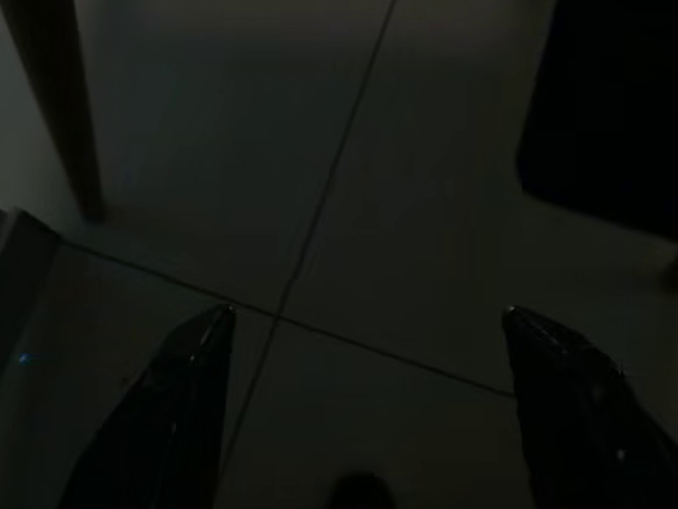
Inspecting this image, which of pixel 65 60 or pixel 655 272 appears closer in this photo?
pixel 65 60

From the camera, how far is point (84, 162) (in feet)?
1.958

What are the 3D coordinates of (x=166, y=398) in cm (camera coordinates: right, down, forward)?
(-2.3, 1.9, 8.0)

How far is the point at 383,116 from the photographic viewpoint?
76.8 cm

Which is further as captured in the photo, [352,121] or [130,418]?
[352,121]

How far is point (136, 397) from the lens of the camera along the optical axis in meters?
0.082

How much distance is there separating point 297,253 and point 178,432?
64.3 centimetres

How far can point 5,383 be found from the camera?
675 mm

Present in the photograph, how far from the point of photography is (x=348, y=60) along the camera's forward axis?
78.6cm

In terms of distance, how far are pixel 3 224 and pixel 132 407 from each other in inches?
24.46

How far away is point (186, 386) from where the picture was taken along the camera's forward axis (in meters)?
0.082

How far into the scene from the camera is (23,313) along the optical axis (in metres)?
0.683

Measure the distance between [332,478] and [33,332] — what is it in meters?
0.373

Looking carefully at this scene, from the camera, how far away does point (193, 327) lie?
10.1 cm

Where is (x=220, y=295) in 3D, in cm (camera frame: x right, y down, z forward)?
(-13.5, 4.7, 70.3)

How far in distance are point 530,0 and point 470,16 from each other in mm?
85

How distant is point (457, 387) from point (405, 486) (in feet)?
0.397

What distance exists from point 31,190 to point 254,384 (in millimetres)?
354

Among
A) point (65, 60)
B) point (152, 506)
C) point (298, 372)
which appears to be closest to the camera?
point (152, 506)

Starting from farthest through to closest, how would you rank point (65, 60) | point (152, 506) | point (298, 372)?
point (298, 372) → point (65, 60) → point (152, 506)

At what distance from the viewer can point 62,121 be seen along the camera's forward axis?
1.702 feet

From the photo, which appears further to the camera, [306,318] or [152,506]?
[306,318]

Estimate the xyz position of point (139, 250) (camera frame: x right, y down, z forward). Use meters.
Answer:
(-0.230, -0.005, 0.710)
